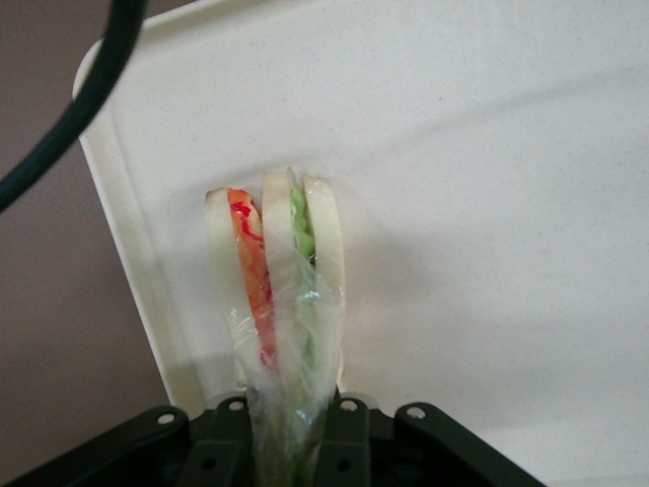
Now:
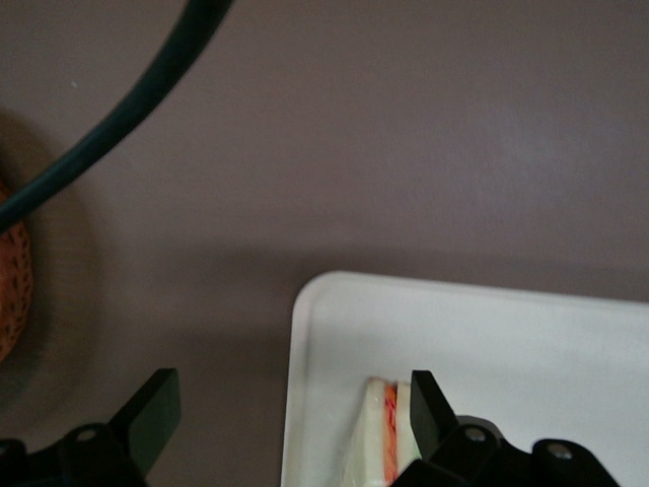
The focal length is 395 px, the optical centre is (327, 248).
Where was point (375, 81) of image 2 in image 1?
out of view
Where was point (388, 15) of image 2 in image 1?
out of view
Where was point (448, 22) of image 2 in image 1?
out of view
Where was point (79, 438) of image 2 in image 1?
on the gripper
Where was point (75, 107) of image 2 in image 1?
out of view
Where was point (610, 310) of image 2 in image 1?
out of view
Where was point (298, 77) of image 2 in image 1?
out of view
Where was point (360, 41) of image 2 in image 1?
out of view
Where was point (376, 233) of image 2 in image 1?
out of view
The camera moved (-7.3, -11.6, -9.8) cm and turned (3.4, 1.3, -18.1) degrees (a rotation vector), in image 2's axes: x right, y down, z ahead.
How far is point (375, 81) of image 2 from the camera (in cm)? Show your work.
In image 1: out of view, so can't triangulate
Depth by eye ≈ 26.3 cm
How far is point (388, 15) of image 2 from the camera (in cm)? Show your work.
In image 1: out of view, so can't triangulate
Depth by eye ≈ 25.8 cm
